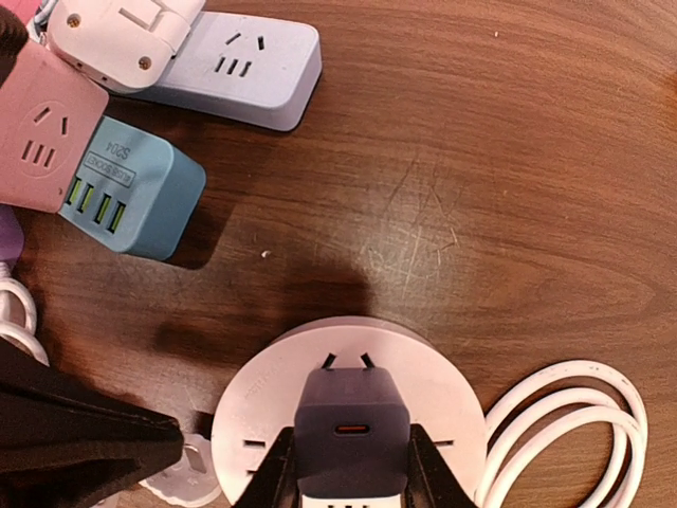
Q1. What's the depth to the pink adaptor located at <40, 143>?
A1. 9.9 centimetres

Q2. What's the depth to the pale power strip located at <238, 69>?
A2. 12.9 centimetres

Q3. What's the depth to the surface at <464, 283>?
A3. 14.4 centimetres

Q4. What's the depth to the plug located at <351, 429>?
A4. 8.0 centimetres

Q5. What's the depth to the blue USB block located at <132, 201>?
A5. 12.3 centimetres

Q6. What's the depth to the surface at <538, 137>?
A6. 14.9 centimetres

Q7. Quick one: the surface at <290, 364> nearer the lens than the surface at <605, 314>?
A7. yes

